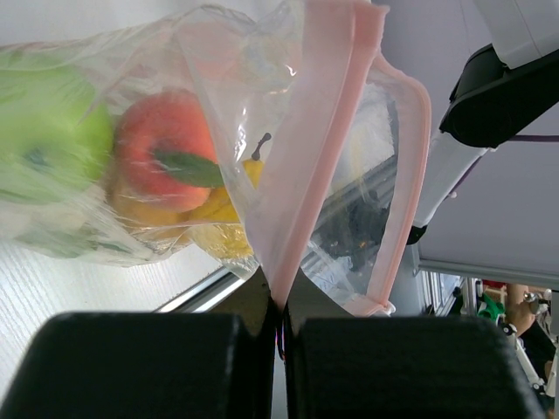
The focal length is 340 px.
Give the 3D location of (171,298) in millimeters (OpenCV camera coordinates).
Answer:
(-125, 96, 382)

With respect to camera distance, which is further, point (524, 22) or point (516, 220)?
point (516, 220)

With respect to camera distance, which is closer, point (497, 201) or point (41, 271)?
point (41, 271)

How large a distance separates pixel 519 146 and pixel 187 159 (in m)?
0.735

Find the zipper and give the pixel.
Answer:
(306, 175)

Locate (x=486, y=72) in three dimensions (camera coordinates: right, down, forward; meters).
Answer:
(0.198, -0.136, 0.328)

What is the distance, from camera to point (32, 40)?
0.280m

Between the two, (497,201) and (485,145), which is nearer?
(485,145)

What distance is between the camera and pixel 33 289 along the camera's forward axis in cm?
28.5

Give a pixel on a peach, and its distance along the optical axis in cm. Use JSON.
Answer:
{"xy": [162, 148], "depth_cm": 21.3}

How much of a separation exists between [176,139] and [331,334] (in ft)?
0.661

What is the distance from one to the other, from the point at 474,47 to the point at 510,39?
0.447 metres

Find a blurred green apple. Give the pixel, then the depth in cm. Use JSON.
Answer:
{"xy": [44, 131], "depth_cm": 20.1}

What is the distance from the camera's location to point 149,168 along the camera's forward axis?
0.213 m

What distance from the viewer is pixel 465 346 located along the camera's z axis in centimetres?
3.2

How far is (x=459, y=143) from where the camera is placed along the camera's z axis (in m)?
0.383

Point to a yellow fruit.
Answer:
(223, 229)

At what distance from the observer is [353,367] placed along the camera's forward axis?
0.102 ft

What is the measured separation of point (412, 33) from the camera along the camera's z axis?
2.389 feet

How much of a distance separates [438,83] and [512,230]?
0.367m

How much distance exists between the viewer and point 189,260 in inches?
15.66
